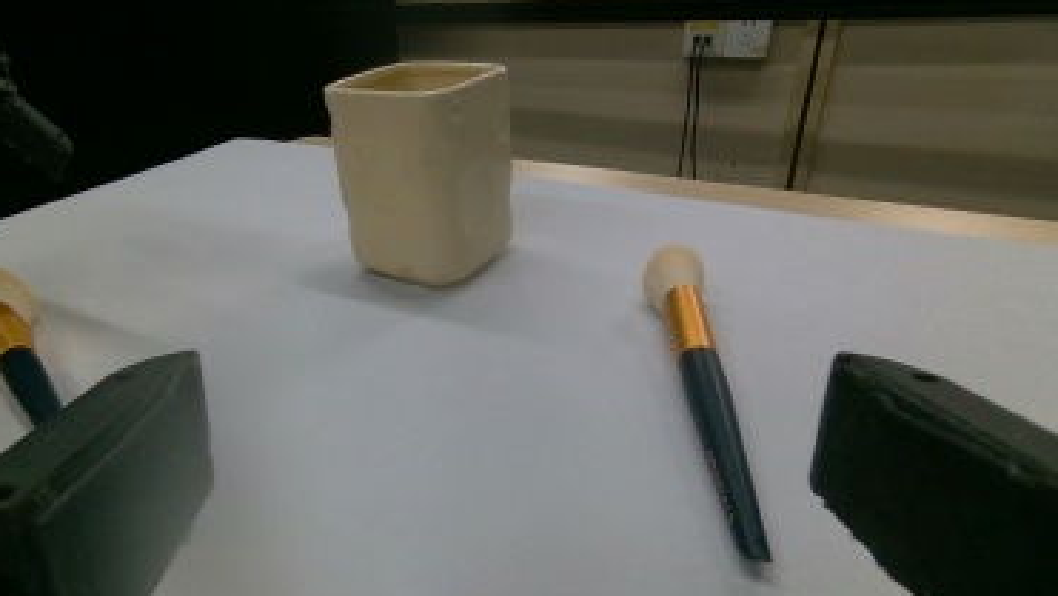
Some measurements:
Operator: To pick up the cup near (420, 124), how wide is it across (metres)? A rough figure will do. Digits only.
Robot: 0.10
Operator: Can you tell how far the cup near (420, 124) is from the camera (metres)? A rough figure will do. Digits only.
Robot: 0.30
